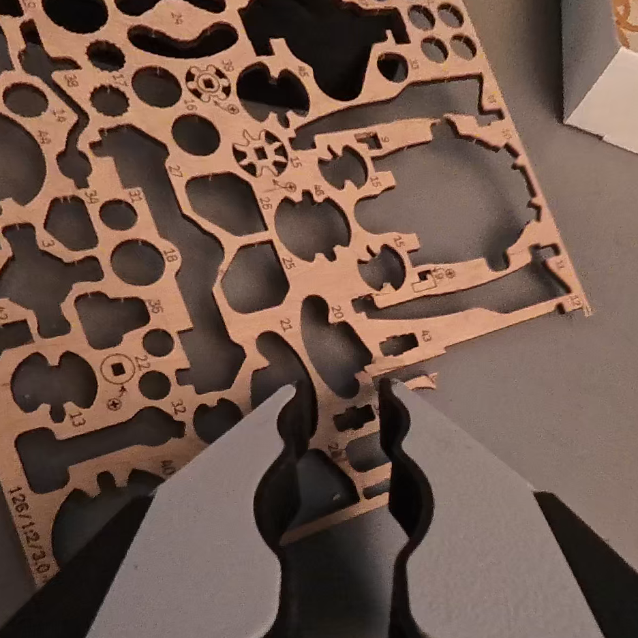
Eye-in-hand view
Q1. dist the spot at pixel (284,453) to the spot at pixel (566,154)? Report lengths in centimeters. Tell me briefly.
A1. They're about 19.0 cm apart.

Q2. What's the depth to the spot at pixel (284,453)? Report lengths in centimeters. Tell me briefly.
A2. I'd estimate 10.2 cm.

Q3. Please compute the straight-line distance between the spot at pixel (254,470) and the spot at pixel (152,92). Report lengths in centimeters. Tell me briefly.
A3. Somewhere around 13.8 cm.

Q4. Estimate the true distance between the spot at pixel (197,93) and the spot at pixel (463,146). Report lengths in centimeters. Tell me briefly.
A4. roughly 9.8 cm

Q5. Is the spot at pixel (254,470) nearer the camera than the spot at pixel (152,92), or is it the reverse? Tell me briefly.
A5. That would be the spot at pixel (254,470).

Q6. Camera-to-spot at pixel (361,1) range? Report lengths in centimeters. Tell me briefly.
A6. It's about 20.5 cm away.

